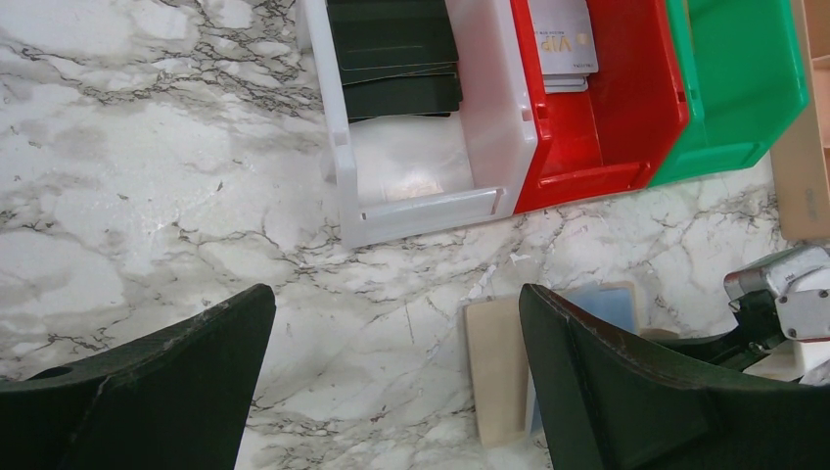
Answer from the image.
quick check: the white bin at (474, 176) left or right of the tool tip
Right
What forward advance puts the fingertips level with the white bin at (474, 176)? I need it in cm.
15.8 centimeters
